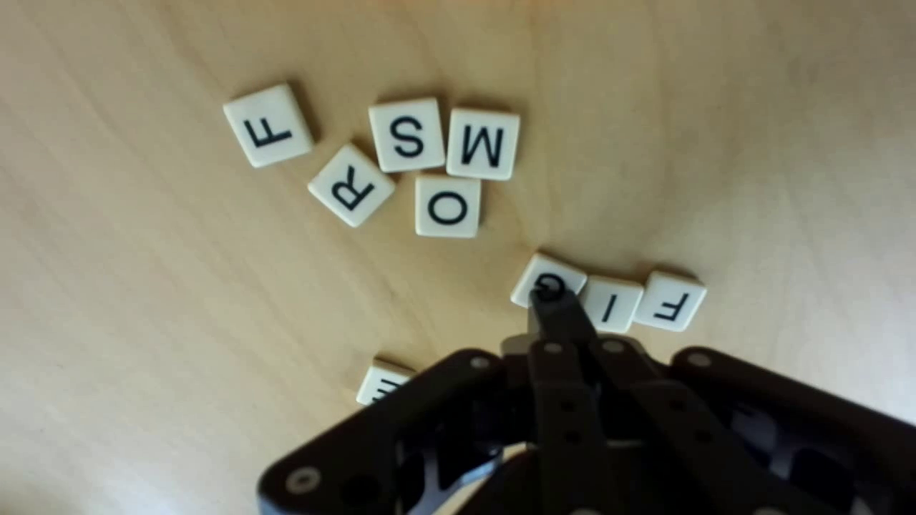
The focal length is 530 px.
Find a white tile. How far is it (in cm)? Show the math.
Pixel: (265, 119)
Edge pixels: (238, 140), (301, 112)
Span in pixels = sqrt((301 - 238)^2 + (140 - 112)^2) = 69 px
Physical span: about 1.9 cm
Depth = focal length * physical span / span in pixels = 530 * 1.9 / 69 = 14.6 cm
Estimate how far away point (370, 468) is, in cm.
8.8
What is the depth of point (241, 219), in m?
0.159
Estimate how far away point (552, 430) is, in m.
0.091
